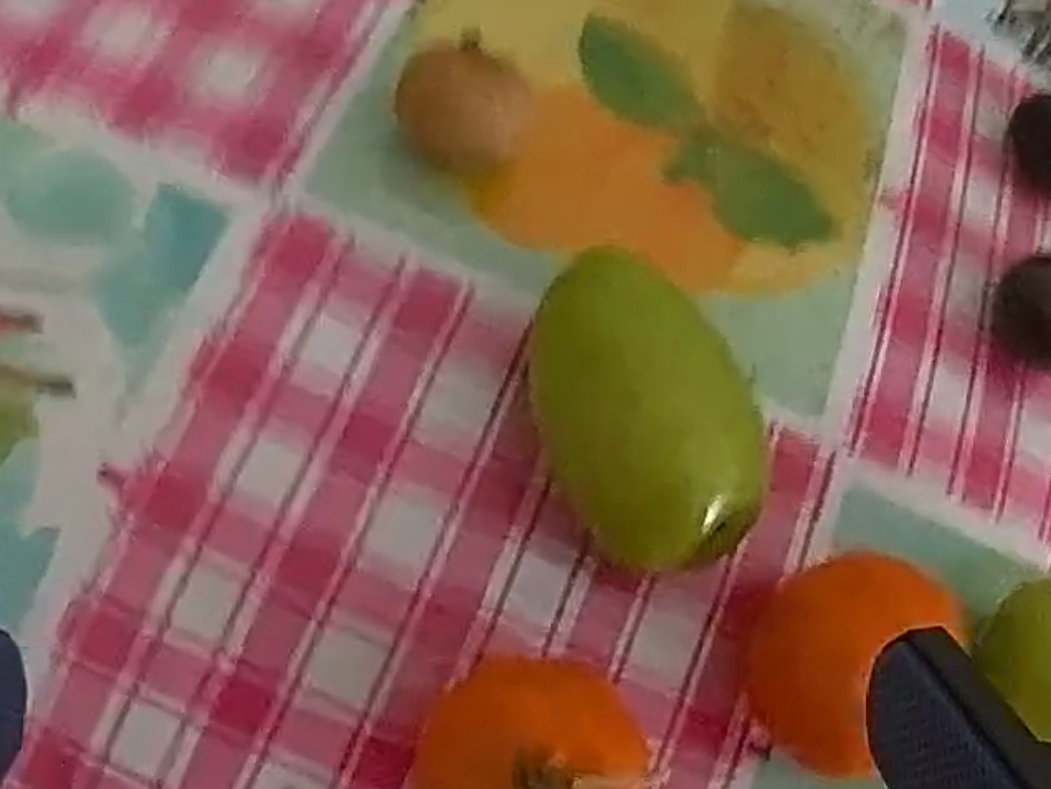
Q1. If I drag the small orange seen at column 818, row 631 straight away from the brown round fruit seen at column 461, row 101, which way does it move in the image, left or right?
A1. right

Q2. If the brown round fruit seen at column 461, row 101 and the small orange seen at column 818, row 631 were packed into a tray keeping their left-to-right order from the photo, which end would the brown round fruit seen at column 461, row 101 go in, right or left?
A2. left

Q3. With scissors working down from the picture's top, which of the small orange seen at column 818, row 631 or the brown round fruit seen at column 461, row 101 do they reach first?
A3. the brown round fruit

Q4. Trimming the image from the bottom edge upward, which of the brown round fruit seen at column 461, row 101 or the small orange seen at column 818, row 631 stays visible longer?
A4. the brown round fruit

